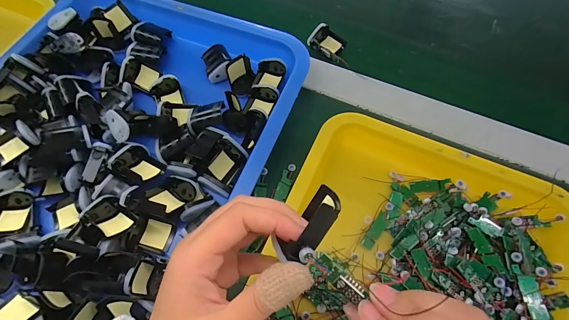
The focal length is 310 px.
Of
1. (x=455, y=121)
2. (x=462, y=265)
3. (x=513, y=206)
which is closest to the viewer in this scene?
(x=462, y=265)

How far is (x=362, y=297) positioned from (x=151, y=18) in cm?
43.5

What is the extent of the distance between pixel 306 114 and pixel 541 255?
0.270 m

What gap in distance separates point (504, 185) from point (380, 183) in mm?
119

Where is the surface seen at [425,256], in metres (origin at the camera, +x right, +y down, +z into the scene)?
(0.127, 0.087, 0.278)

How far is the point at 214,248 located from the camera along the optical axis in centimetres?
15.6

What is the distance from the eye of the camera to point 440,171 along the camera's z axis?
1.070 ft

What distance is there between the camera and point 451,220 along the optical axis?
0.299m

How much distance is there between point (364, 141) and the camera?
13.24 inches

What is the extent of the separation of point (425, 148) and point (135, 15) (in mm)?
405

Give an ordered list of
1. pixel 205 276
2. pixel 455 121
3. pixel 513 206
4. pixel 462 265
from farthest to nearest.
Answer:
pixel 455 121, pixel 513 206, pixel 462 265, pixel 205 276

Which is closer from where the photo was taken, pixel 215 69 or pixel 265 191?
pixel 265 191

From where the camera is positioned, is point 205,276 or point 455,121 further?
point 455,121

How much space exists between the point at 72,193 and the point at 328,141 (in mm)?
265

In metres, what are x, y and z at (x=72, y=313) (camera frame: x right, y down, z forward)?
(-0.168, 0.121, 0.245)

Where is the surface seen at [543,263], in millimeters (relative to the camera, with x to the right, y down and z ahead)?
(234, 93, 278)

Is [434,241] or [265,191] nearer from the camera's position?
[434,241]

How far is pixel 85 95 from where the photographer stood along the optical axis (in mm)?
337

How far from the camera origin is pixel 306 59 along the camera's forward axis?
35.6 centimetres

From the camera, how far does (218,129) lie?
334 mm

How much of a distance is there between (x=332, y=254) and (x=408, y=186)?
0.363ft

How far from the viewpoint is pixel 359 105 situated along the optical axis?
37.5 centimetres

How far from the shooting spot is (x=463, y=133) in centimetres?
35.6
